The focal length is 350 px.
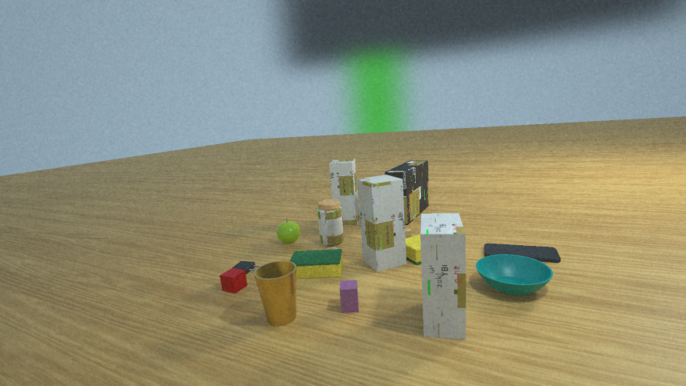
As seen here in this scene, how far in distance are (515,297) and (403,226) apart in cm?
25.1

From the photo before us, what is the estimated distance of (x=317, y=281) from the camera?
0.731m

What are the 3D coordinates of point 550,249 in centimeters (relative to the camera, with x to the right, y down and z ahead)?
(46.1, 12.5, 77.1)

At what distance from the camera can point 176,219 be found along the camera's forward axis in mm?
1319

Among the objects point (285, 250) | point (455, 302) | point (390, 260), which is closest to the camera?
point (455, 302)

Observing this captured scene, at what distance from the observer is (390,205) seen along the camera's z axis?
0.733m

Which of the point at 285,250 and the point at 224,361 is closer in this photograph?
the point at 224,361

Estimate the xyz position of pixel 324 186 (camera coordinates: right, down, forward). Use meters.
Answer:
(-0.092, -0.032, 1.699)

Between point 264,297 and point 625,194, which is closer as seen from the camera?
point 264,297

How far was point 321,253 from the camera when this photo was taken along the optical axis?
30.99 inches

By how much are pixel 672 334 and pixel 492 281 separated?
238mm

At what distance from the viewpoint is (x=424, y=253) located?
0.495 metres

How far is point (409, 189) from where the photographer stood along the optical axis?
1030 mm

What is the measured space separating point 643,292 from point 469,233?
38.3 cm

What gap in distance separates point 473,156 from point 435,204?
1.179 metres

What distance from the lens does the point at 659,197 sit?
1.091 m

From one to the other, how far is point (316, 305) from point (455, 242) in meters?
0.293

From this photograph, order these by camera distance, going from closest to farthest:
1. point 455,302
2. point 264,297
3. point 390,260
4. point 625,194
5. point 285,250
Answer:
point 455,302 → point 264,297 → point 390,260 → point 285,250 → point 625,194

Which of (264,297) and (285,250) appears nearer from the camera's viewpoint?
(264,297)

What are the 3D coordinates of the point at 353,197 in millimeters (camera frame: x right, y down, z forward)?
(32, 13, 1060)

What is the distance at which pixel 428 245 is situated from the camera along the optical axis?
1.610 feet

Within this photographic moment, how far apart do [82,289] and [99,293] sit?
0.217ft

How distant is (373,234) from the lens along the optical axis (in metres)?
0.739
